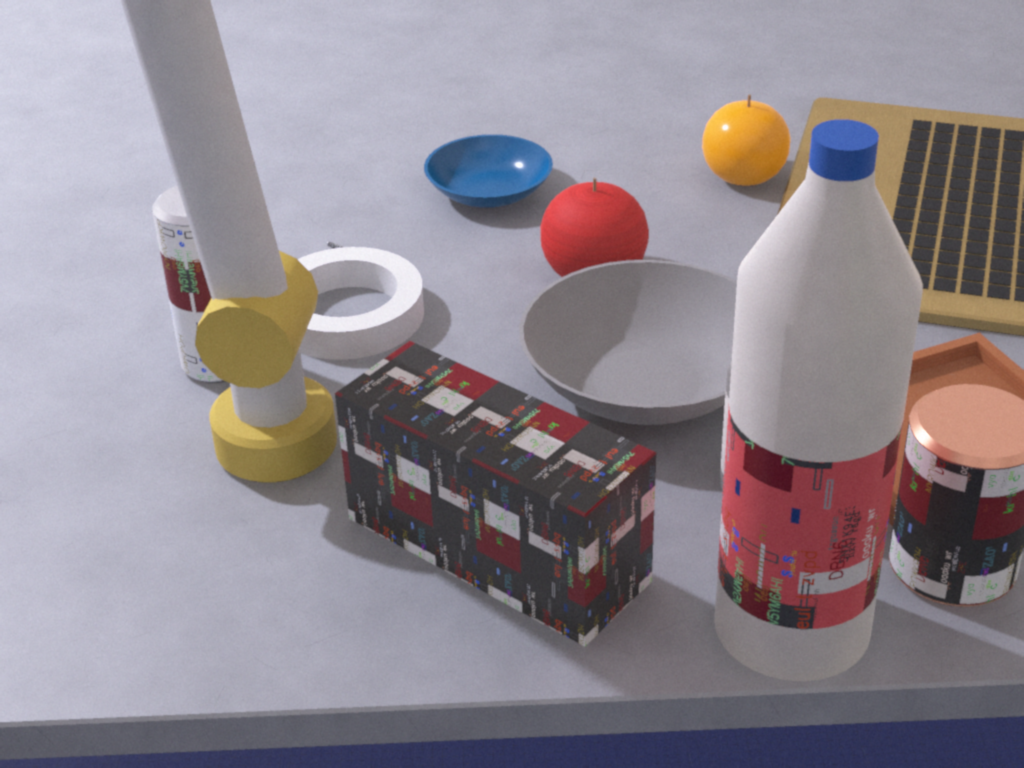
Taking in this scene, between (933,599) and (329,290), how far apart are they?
513mm

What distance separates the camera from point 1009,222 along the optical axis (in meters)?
1.230

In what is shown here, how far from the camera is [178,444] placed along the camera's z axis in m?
1.058

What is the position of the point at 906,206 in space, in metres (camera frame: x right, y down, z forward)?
(0.309, -0.139, 1.254)

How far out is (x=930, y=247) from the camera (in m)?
1.205

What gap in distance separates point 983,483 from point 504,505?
10.18 inches

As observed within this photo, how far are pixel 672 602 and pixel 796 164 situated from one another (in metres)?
0.513

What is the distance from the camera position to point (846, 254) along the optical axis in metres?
0.732

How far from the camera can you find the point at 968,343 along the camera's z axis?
1.101m

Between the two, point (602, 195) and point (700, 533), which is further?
point (602, 195)

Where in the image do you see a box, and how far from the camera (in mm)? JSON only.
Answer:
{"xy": [499, 489], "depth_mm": 878}

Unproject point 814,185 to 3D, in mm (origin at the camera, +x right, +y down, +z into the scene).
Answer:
(138, -91, 732)

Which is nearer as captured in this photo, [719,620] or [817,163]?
[817,163]

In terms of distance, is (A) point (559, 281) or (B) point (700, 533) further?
(A) point (559, 281)

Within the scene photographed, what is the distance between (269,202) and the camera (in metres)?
1.311

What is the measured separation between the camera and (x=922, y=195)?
4.155 feet

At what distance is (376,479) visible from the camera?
3.122 feet

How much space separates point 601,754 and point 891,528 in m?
0.949
